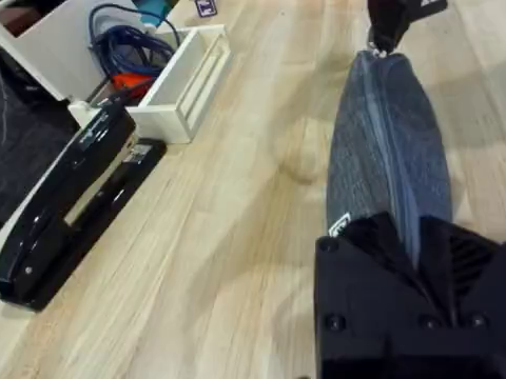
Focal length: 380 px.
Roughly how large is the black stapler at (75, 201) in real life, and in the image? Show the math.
True size ≈ 16.9 cm
Endpoints: (0, 298), (134, 126)
Apparent size = √((134 - 0)² + (298 - 126)²) = 218 px
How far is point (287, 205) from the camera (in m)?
0.319
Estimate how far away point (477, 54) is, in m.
0.432
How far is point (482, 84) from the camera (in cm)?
39.3
